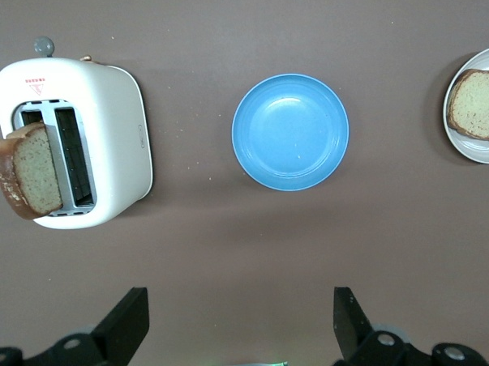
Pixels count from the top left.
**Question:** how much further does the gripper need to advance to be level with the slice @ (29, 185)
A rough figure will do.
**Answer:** 19 cm

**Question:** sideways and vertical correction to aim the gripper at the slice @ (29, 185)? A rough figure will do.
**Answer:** 25 cm to the left, then 3 cm up

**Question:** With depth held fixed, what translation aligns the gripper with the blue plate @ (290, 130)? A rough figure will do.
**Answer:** 6 cm to the right, then 11 cm up

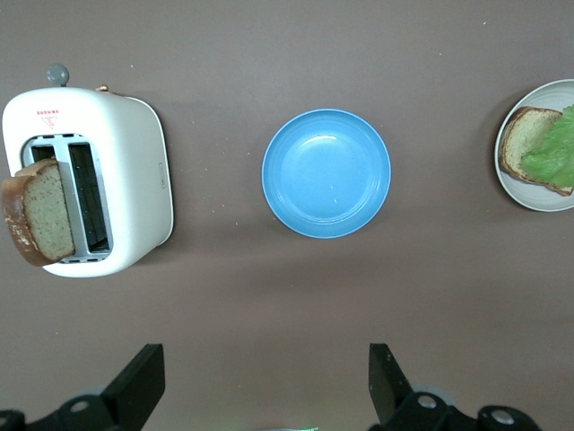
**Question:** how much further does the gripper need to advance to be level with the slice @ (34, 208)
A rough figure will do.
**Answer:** 19 cm

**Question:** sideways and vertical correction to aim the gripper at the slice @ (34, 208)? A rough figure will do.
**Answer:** 25 cm to the left, then 6 cm up

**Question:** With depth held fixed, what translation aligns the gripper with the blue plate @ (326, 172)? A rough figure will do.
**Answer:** 7 cm to the right, then 10 cm up

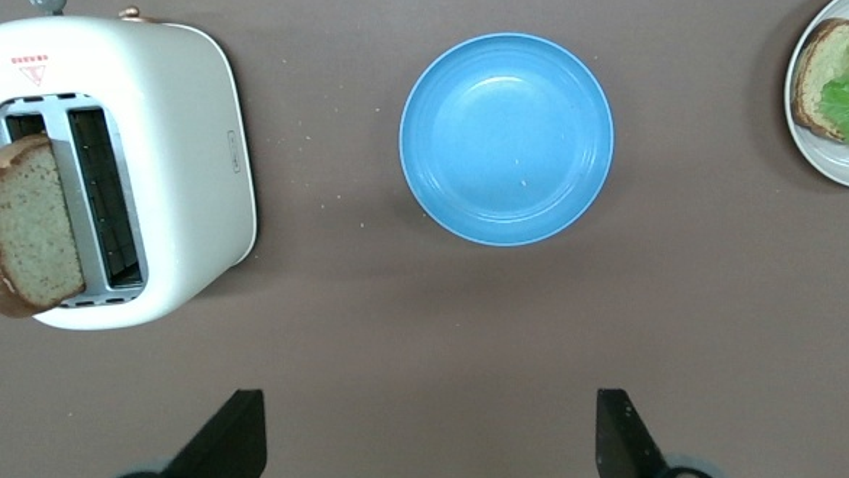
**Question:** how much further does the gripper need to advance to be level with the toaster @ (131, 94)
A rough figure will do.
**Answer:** 22 cm

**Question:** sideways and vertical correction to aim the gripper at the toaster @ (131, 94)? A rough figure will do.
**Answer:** 22 cm to the left, then 11 cm up

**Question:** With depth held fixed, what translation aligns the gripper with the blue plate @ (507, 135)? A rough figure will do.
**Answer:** 5 cm to the right, then 8 cm up

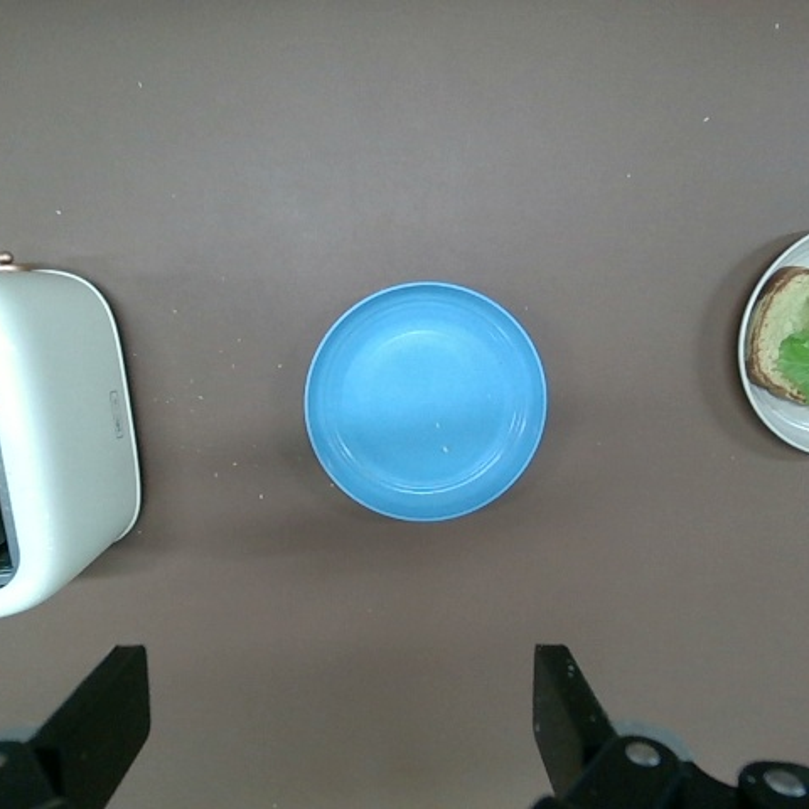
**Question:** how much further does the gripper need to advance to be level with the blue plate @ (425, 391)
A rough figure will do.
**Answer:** 39 cm

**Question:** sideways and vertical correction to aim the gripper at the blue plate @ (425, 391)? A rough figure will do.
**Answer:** 4 cm to the right, then 4 cm up

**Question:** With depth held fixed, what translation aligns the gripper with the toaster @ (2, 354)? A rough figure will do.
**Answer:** 22 cm to the left, then 8 cm up

